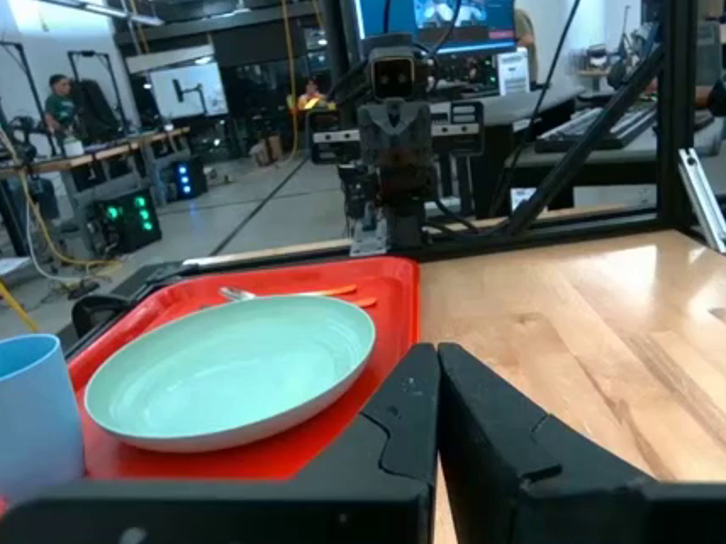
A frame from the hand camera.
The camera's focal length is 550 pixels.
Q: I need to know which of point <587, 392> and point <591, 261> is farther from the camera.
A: point <591, 261>
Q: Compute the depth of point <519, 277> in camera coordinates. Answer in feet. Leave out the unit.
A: 2.1
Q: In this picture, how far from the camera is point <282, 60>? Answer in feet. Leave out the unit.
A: 16.8
